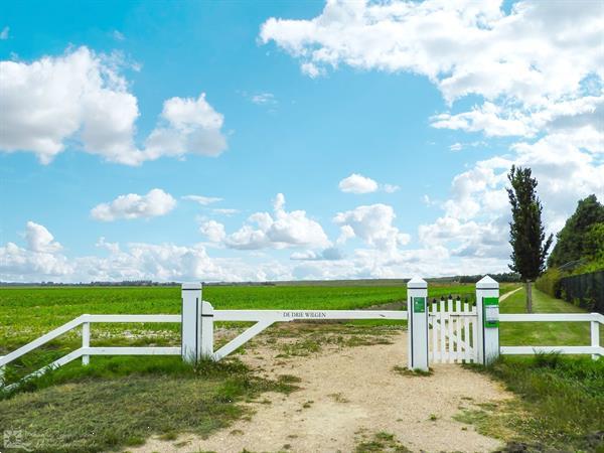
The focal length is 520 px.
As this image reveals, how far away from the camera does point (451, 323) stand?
10.4 metres

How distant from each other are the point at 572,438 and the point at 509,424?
74 centimetres

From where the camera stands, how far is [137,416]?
6.84 meters

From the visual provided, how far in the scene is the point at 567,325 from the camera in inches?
812

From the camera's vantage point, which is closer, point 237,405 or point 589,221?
point 237,405

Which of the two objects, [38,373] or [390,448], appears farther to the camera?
[38,373]

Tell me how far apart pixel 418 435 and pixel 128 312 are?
2861 cm

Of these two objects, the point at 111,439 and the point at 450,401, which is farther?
the point at 450,401

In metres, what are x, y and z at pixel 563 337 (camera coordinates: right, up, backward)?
(8.31, -3.54, -16.70)

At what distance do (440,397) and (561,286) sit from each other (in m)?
38.3

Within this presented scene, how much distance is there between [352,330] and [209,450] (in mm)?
12776

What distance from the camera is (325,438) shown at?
6.07 meters

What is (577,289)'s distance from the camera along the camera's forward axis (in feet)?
103

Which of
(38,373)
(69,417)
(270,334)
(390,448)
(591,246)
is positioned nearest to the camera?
(390,448)

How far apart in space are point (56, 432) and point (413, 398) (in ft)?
16.2

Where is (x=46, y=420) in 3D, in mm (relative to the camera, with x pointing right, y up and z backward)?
(-3275, -2487, -6734)

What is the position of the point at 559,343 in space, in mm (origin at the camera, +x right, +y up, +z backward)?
(7513, -3426, -15328)

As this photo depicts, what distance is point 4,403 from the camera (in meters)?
7.75

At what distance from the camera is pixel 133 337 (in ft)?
52.6

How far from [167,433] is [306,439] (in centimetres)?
167

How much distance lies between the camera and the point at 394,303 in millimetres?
39031

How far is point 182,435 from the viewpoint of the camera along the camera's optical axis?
6.20 meters

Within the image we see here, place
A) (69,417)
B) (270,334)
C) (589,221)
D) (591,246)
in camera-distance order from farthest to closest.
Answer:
(589,221), (591,246), (270,334), (69,417)
